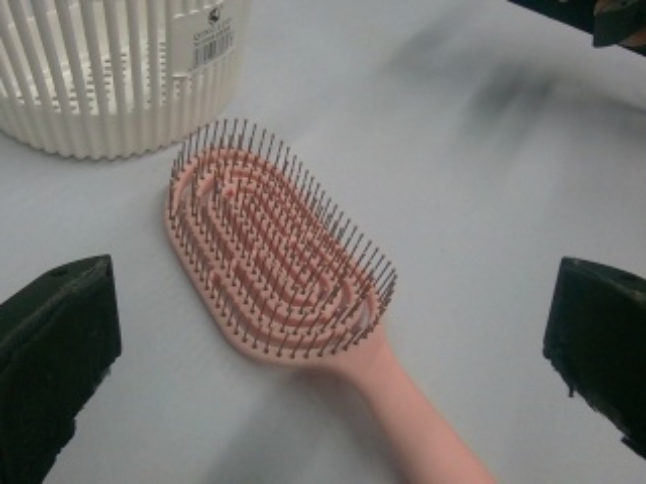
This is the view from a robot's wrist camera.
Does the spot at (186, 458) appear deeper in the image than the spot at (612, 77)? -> No
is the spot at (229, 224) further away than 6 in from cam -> Yes
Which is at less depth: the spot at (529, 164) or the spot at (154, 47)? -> The spot at (154, 47) is nearer the lens.
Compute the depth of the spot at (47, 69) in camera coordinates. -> It's 6.7 in away.
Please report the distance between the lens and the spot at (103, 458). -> That's 5.5 in.
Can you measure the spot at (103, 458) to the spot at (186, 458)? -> Best guess: 1.1 in.
